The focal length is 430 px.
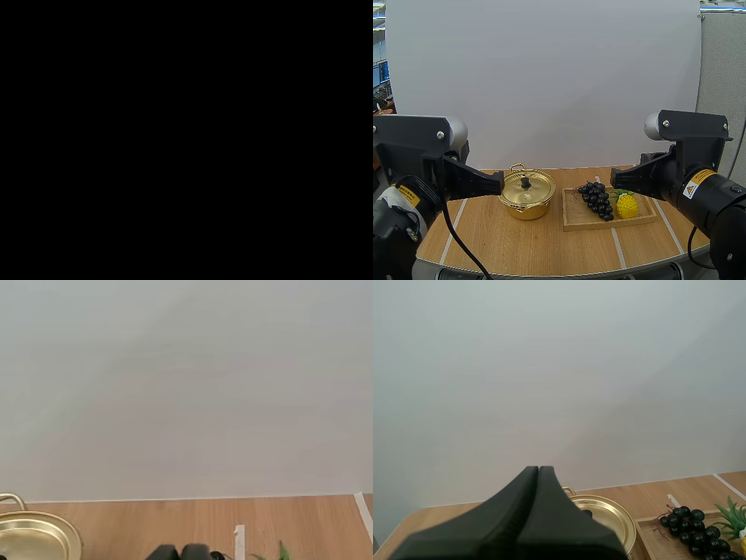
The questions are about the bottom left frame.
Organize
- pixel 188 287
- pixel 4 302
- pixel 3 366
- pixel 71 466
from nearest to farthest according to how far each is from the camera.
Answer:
pixel 188 287 < pixel 4 302 < pixel 3 366 < pixel 71 466

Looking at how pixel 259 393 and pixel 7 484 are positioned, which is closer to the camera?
pixel 259 393

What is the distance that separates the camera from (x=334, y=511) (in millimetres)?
544

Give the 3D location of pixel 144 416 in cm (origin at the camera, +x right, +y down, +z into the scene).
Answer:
(-5.2, -0.4, 55.5)

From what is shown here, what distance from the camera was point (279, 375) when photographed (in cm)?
50.8

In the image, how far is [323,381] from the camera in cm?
50.4

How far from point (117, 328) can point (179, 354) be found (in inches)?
2.96

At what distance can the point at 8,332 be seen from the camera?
0.521 m

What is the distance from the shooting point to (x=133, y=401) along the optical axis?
0.546 meters

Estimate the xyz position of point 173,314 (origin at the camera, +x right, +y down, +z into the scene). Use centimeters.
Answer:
(-1.4, -11.6, 48.8)

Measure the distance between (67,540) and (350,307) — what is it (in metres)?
0.390

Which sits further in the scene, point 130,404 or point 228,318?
point 130,404

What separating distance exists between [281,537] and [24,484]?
36.8 cm

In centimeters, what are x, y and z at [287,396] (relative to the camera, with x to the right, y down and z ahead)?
(12.4, -2.8, 51.9)

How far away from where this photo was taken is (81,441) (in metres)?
0.583

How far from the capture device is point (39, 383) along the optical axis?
1.800 feet

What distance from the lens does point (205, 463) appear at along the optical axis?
57.8cm

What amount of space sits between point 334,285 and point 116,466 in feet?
1.173

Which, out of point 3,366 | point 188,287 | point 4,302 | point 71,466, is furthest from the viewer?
point 71,466

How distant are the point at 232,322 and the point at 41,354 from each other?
0.750ft

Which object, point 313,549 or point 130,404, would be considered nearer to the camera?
point 313,549

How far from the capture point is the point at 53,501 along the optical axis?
2.094ft
